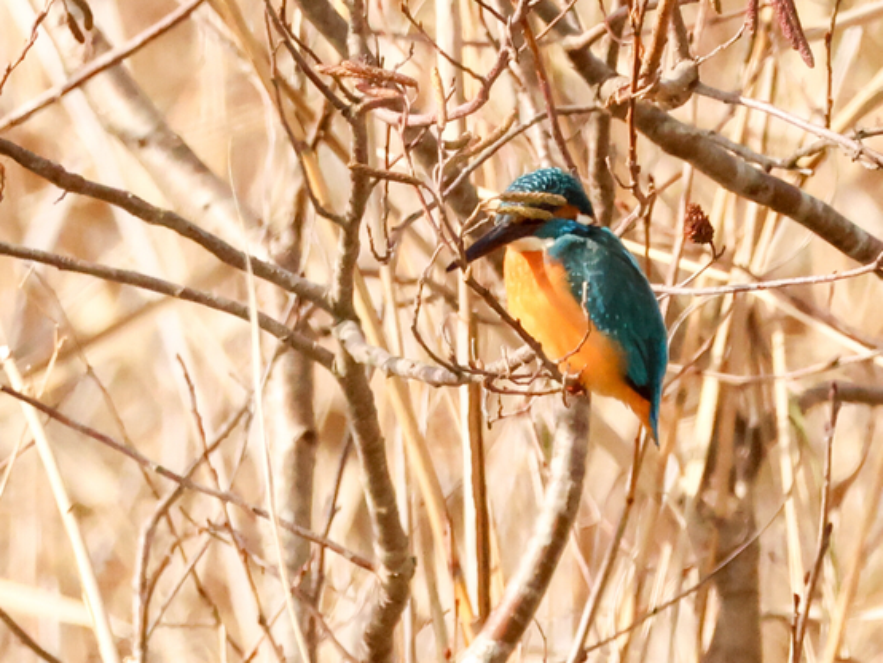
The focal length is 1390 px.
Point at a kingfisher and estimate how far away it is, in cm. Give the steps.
Location: (580, 292)
Opposite edges: (514, 184), (657, 442)
Apparent size = sqrt((657 - 514)^2 + (442 - 184)^2) = 295 px
Real size: about 11.5 cm
Distance from the camera = focal length * real size / apparent size = 1390 * 11.5 / 295 = 54.2 cm
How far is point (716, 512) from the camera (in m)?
0.613
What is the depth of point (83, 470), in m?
0.724
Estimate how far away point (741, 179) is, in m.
0.539
